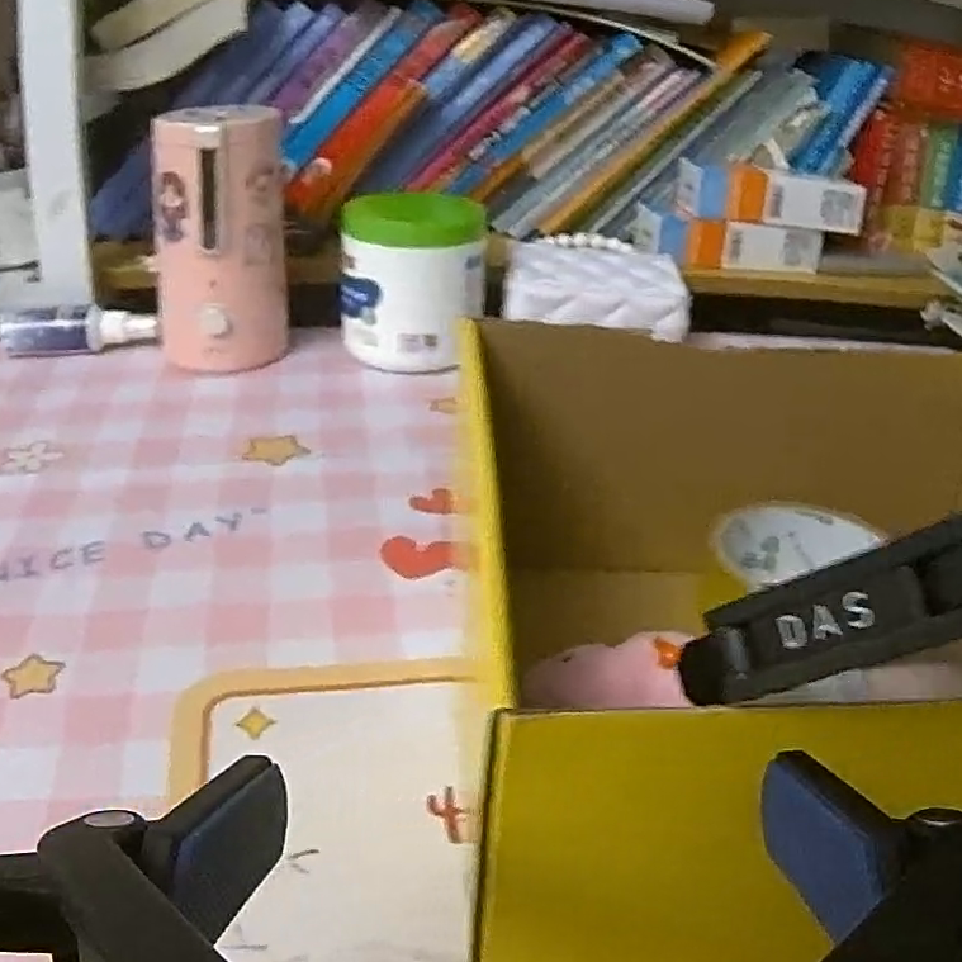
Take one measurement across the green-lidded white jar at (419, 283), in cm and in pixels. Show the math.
Real span ≈ 8.9 cm
Edge pixels: (341, 283), (484, 283)
Span in pixels = 484 − 341 = 143 px
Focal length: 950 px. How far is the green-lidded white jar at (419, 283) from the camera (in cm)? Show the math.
Depth = focal length × real span / span in pixels = 950 × 8.9 / 143 = 59.1 cm
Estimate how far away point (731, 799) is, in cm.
19.8
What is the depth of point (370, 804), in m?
0.304
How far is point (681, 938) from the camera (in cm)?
23.1
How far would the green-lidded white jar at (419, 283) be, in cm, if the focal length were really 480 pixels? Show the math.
Depth = focal length × real span / span in pixels = 480 × 8.9 / 143 = 29.9 cm
